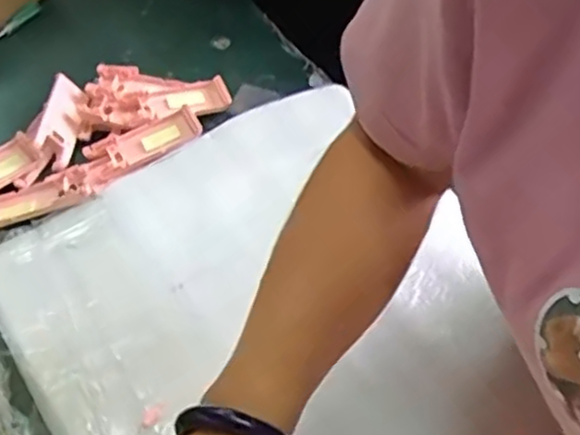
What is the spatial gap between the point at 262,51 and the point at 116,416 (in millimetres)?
429

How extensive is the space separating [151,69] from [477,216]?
0.485m

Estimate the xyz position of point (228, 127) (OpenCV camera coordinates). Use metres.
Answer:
(-0.058, -0.082, 0.638)

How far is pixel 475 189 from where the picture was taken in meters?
0.296

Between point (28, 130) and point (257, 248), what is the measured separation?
246 mm

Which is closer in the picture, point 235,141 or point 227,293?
point 227,293

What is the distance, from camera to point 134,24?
76.0cm

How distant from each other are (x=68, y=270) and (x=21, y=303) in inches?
1.78

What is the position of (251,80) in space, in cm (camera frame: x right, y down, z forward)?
(-4.1, -14.0, 71.3)

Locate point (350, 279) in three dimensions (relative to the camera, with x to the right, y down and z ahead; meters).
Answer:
(0.030, 0.032, 0.364)

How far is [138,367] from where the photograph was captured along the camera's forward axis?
0.482 m

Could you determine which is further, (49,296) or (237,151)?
(237,151)

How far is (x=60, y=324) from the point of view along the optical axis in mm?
493

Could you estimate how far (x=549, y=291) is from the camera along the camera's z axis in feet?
0.911

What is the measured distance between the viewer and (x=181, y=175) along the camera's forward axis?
1.961 feet

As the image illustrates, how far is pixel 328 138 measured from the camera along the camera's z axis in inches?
25.33

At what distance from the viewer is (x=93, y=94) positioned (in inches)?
25.80

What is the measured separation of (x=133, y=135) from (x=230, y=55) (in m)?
0.162

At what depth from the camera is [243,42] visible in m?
0.743

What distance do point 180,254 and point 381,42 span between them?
10.54 inches
